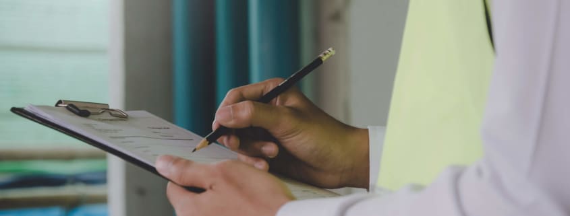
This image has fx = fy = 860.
When you look at this picture and think about how far things are from the camera, which would you say is nearer, the paper or the shirt cuff at pixel 375,155?
A. the paper
B. the shirt cuff
-> A
Any idea how wide the pencil at pixel 272,94 is (cm)?
-> 0.7cm
What is the true length of the paper, not its size in pixels?
A. 8.8cm
B. 26.6cm
C. 15.3cm
D. 46.4cm
-> B
